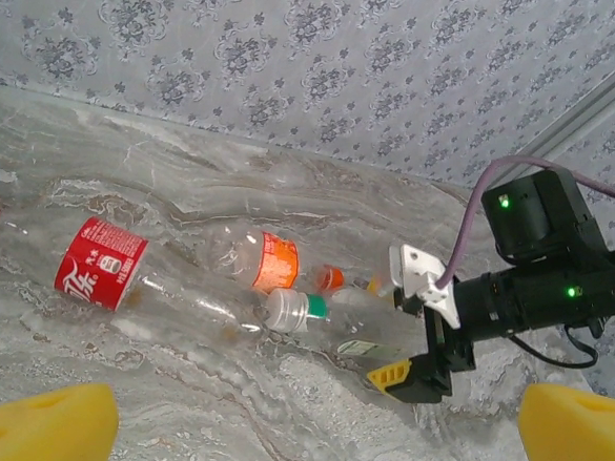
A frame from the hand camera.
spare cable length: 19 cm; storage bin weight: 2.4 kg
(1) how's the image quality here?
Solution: a bit soft and grainy
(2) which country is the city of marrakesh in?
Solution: marrakesh is in morocco.
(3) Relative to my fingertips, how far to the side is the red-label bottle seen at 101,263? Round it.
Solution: My estimate is 15 centimeters to the left.
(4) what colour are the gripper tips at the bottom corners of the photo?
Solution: bright yellow
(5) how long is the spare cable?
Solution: the spare cable is 19 cm long.
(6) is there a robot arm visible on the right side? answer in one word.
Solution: yes
